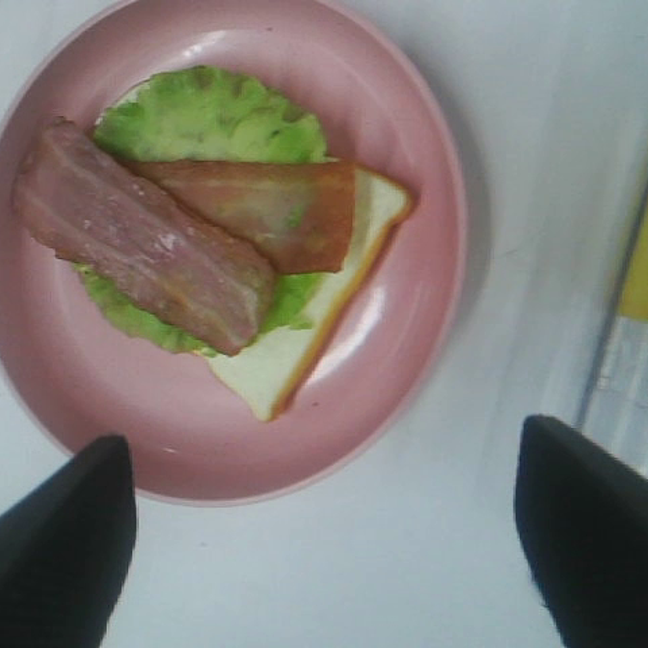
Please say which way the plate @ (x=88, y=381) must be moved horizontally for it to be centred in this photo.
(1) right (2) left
(1)

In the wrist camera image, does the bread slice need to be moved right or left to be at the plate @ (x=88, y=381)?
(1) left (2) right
(1)

